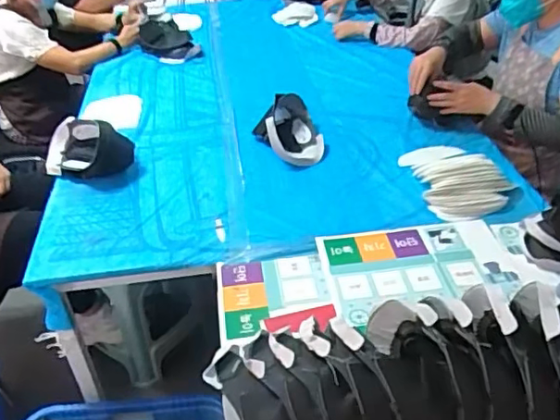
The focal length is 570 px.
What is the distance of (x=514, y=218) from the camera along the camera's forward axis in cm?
133.3

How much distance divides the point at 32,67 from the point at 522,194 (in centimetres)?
179.8

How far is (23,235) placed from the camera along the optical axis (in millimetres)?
1576

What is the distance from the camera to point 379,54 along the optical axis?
7.668 ft

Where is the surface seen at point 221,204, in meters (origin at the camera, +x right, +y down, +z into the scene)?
(-0.143, -0.013, 1.410)

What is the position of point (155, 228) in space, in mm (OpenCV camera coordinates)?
(-303, 44, 1391)

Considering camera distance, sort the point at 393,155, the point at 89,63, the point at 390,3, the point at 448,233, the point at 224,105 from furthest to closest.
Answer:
the point at 390,3 → the point at 89,63 → the point at 224,105 → the point at 393,155 → the point at 448,233

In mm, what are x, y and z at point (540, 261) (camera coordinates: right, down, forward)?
(539, 107, 1192)

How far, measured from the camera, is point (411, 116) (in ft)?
5.571

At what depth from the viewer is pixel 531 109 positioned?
1628 millimetres

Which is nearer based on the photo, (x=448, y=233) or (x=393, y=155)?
(x=448, y=233)

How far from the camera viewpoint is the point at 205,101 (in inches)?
76.63

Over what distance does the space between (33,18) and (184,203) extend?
4.016 ft

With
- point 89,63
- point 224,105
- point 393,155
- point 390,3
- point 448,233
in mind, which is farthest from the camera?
point 390,3

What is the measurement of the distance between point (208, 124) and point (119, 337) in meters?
0.743

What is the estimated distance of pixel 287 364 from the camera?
33.59 inches

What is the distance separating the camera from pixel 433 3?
2.276m

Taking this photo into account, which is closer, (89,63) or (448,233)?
(448,233)

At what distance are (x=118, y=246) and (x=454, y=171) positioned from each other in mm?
835

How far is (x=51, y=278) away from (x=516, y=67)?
144.1cm

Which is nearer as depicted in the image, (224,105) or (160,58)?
(224,105)

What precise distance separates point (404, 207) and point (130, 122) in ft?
3.062

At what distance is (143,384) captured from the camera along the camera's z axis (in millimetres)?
1892
